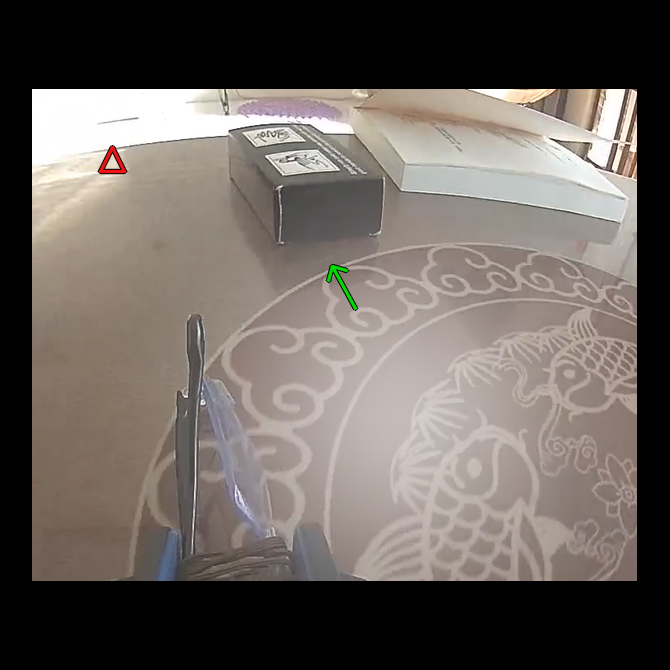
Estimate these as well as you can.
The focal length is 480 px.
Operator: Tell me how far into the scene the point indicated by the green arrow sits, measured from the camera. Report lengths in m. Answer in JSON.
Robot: {"estimate_m": 0.233}
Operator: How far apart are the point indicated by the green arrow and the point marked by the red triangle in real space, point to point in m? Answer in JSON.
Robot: {"estimate_m": 0.229}
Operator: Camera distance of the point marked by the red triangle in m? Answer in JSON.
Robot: {"estimate_m": 0.340}
